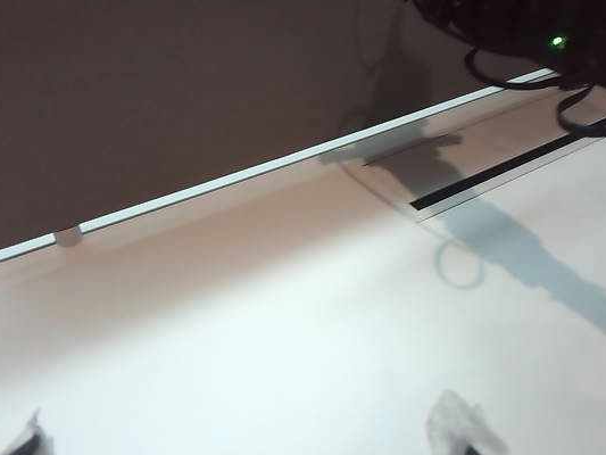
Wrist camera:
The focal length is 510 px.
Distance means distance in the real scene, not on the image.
<question>Distance from pixel (167,195) to pixel (116,242)?</question>
<answer>0.066 m</answer>
<question>What's the depth to pixel (487,431)?</question>
<answer>0.365 m</answer>
<question>Length of the straight line joining pixel (222,97) and pixel (92,340)?</question>
<answer>0.236 m</answer>
<question>How far off is pixel (92,340) from whoever took this picture?</question>
<answer>0.401 m</answer>
<question>From this vantage point, how far off is pixel (222,97)?</question>
<answer>0.469 m</answer>
